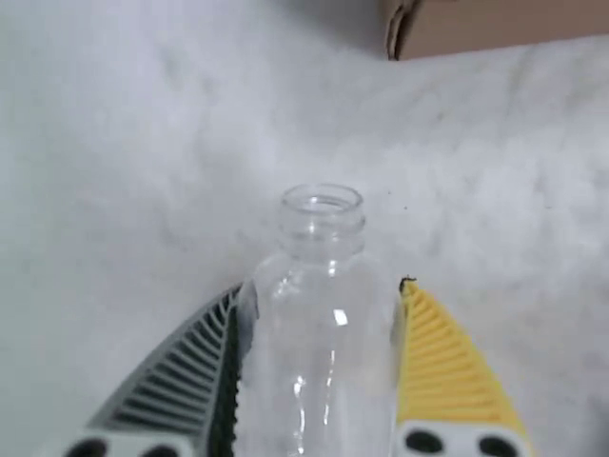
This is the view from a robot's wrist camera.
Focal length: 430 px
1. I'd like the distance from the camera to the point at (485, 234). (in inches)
The depth is 5.7 in.
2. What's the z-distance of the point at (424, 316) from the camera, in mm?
Depth: 113 mm.
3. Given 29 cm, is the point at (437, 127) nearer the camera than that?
yes
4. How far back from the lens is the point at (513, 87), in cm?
I'd say 13.9 cm.
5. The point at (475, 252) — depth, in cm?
Depth: 14.6 cm.
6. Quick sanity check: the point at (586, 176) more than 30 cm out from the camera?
no
